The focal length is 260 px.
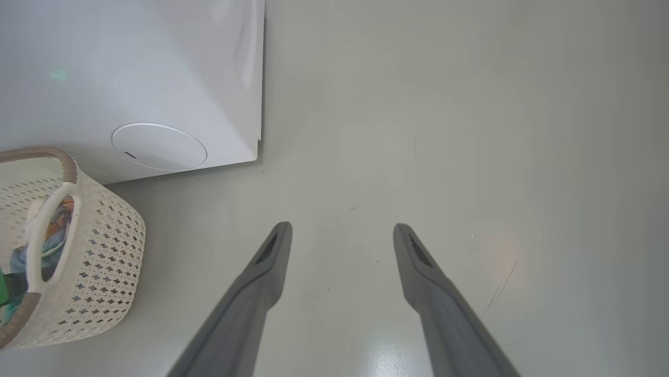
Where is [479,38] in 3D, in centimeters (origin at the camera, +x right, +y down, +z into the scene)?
(25.2, -26.1, 44.7)

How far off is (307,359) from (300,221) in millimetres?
158

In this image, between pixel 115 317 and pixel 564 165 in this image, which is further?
pixel 564 165

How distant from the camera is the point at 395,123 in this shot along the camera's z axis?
0.395 metres

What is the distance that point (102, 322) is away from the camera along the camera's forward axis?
0.283 m

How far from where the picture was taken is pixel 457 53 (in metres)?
0.439

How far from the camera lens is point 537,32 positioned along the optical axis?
0.439 metres

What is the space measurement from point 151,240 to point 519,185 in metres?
0.504

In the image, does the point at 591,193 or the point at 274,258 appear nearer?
the point at 274,258

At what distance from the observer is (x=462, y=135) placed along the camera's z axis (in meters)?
0.373

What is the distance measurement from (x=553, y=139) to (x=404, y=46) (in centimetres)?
27.6

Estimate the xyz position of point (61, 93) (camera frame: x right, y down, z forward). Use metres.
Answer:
(-0.254, -0.088, 0.229)

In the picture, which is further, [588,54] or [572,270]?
[588,54]

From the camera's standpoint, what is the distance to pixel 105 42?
194 millimetres

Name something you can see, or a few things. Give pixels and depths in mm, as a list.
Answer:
- basket [99,262]: 274 mm

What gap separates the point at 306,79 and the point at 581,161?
0.424 metres

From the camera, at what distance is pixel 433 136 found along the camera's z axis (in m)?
0.378

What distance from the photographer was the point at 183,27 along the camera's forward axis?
212mm
